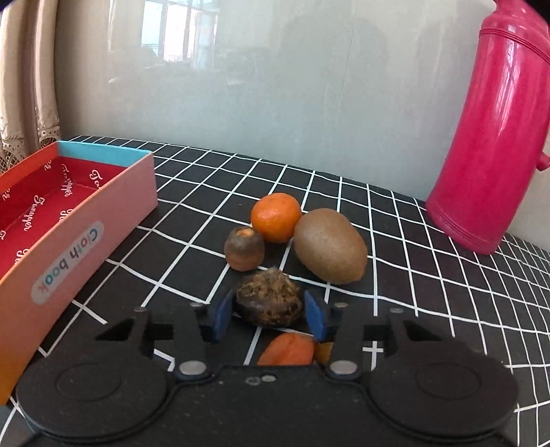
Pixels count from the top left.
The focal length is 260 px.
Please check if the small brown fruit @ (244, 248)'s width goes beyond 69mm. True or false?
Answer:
false
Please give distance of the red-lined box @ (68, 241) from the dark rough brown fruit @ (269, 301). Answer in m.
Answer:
Approximately 0.134m.
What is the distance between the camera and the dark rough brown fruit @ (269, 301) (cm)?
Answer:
It's 12.9cm away.
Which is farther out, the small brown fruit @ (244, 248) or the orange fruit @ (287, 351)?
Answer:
The small brown fruit is more distant.
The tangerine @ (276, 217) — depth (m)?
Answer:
Estimated at 0.197m.
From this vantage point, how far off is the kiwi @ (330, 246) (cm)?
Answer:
Around 17.1cm.
